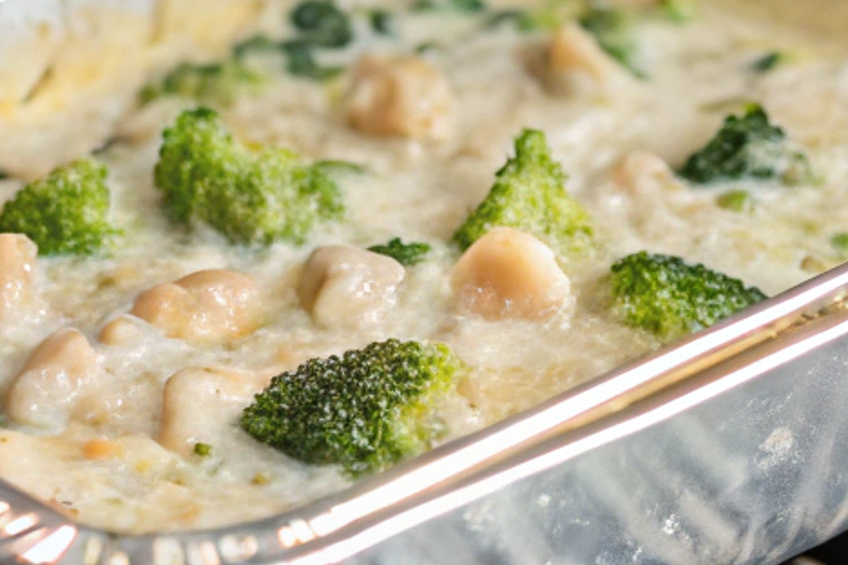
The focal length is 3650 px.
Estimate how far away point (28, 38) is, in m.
0.859
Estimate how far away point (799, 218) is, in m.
0.822
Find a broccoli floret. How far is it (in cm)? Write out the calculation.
Location: (356, 406)
Endpoints: (249, 431), (462, 370)
Size in pixels = √((462 − 249)² + (431 − 370)²) = 222 px
Physical size ≈ 4.4 cm
Depth = focal length × physical size ÷ size in pixels = 3650 × 4.4 ÷ 222 = 72.3 cm
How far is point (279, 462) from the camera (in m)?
0.716
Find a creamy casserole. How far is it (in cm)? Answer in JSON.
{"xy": [388, 153], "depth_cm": 85.4}
